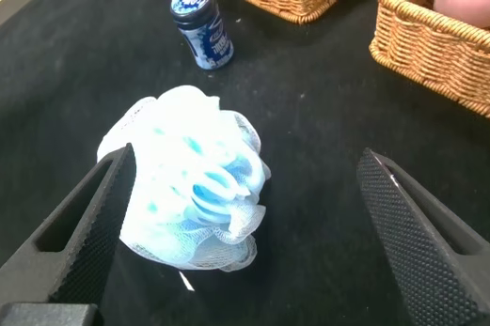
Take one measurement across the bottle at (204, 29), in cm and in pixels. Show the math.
Physical span ~ 4.4 cm
Edges: (185, 38), (222, 23)
Apparent span = sqrt((222 - 185)**2 + (38 - 23)**2) = 40 px
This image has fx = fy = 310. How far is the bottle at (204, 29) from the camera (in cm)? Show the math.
Distance from the camera = focal length * physical span / apparent span = 310 * 4.4 / 40 = 34.1 cm
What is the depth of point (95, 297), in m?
0.090
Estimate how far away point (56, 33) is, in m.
0.538
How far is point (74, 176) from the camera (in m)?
0.370
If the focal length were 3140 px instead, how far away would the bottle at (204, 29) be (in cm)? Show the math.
Distance from the camera = focal length * physical span / apparent span = 3140 * 4.4 / 40 = 345.4 cm
